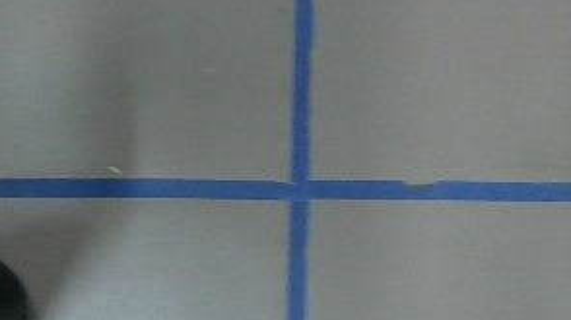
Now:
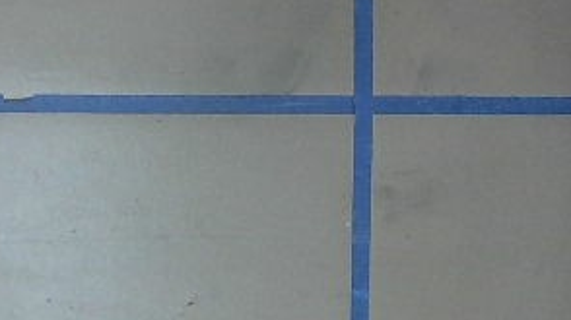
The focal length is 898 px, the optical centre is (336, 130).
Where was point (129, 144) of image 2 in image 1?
[531, 233]
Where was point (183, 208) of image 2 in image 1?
out of view
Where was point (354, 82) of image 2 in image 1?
out of view
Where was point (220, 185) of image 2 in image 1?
out of view
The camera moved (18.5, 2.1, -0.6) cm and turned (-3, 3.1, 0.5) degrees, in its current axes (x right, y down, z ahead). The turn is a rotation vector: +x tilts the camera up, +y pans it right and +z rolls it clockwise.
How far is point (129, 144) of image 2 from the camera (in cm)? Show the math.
In image 1: (531, 233)
Lens distortion: small
With the camera's turn undone = (531, 233) rotated by (3, -3.1, -0.5) degrees = (481, 183)
Disparity in x = 481 − 129 = 352 px
Pixels from centre = 481 − 336 = 145 px
Depth = (focal length × move right − pixels from centre × move ahead) ÷ disparity = (898 × 18.5 − 145 × (-0.6)) ÷ 352 = (16613 − (-87)) ÷ 352 = 16700 ÷ 352 = 47.4 cm
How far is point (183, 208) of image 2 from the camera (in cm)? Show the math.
In image 1: out of view, so can't triangulate
Depth by eye ≈ 48.1 cm
